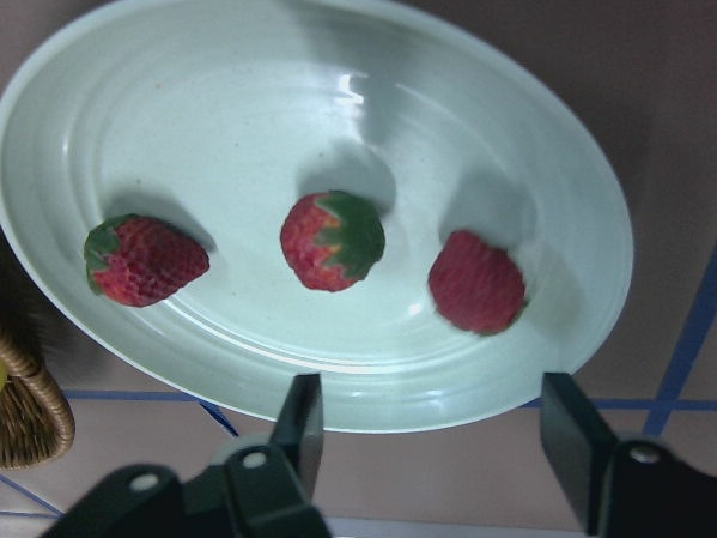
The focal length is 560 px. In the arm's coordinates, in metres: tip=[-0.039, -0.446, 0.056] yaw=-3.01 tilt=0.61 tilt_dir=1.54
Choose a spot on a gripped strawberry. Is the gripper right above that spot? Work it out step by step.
Gripped strawberry: pixel (141, 260)
Where the gripper would land: (440, 295)
Offset right in the image ≈ -0.097 m
Offset up in the image ≈ 0.013 m
Image right, in the arm's axes = (cos(yaw), sin(yaw)) = (cos(-3.01), sin(-3.01)) = (-0.991, -0.131)
Image up, in the arm's axes = (-sin(yaw), cos(yaw)) = (0.131, -0.991)
Move = offset right · image right + offset up · image up = -0.097 · (-0.991, -0.131) + 0.013 · (0.131, -0.991) = (0.098, 0.000) m
New position = tip + move = (-0.039, -0.446) + (0.098, 0.000) = (0.059, -0.446) m
Distance to move = √(0.098² + 0.000²) = 0.098 m
Lined up (within 0.02 m)? 0.098 ≥ 0.02, so no
